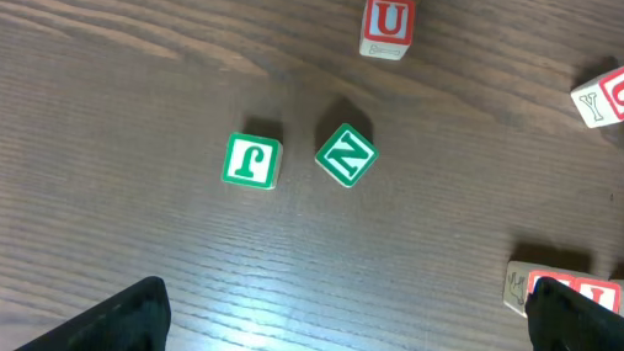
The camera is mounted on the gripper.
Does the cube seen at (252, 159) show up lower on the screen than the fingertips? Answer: No.
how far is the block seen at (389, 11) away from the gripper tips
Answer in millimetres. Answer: Distance is 202 millimetres.
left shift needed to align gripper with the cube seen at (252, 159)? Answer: Yes
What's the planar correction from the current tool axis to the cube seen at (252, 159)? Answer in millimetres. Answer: The gripper should go 54 millimetres to the left and 33 millimetres down.
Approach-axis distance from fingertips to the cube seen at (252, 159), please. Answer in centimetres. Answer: About 14.4 centimetres, forward only.
